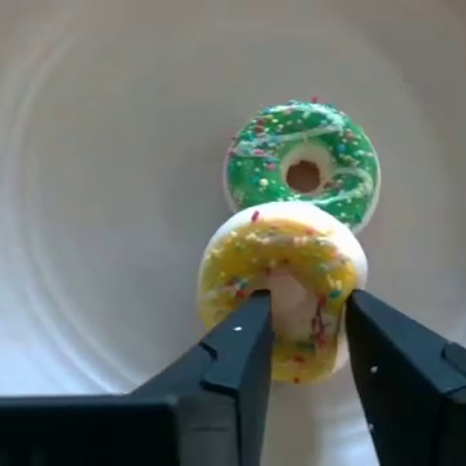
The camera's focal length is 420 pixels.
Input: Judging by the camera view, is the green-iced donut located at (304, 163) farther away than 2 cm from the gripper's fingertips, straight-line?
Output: Yes.
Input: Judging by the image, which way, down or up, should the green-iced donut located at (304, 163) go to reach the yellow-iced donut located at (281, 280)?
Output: down
